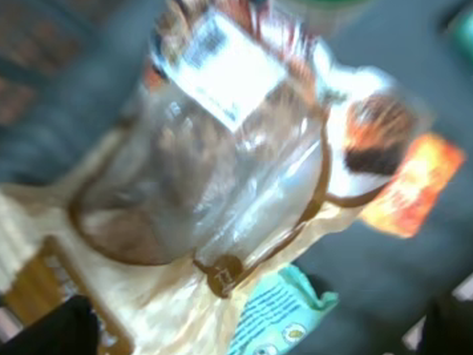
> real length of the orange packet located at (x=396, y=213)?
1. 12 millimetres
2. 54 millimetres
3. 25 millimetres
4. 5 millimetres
2. 54 millimetres
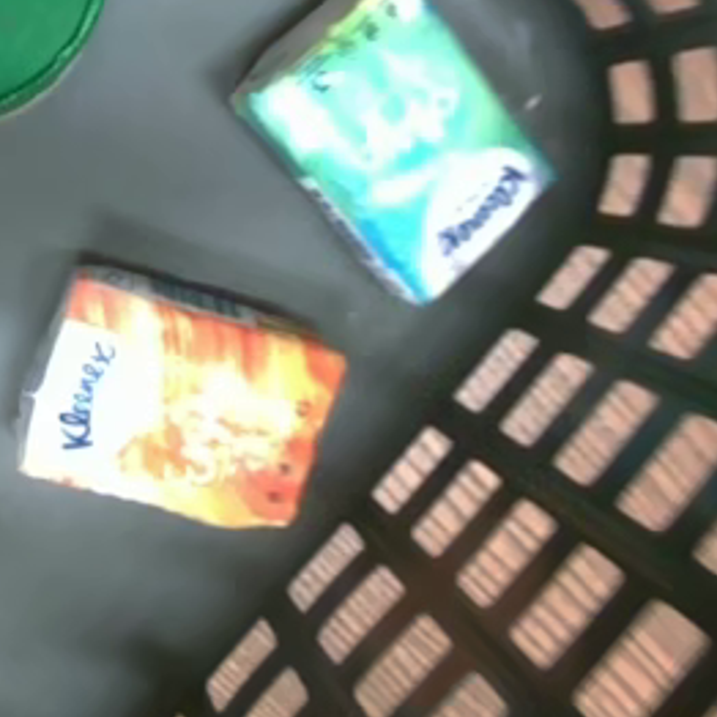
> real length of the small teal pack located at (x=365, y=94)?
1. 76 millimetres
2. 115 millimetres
1. 76 millimetres
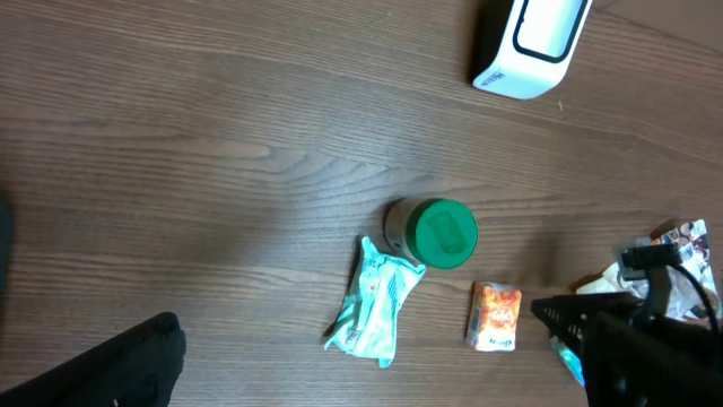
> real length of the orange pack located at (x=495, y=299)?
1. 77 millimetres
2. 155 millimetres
1. 77 millimetres
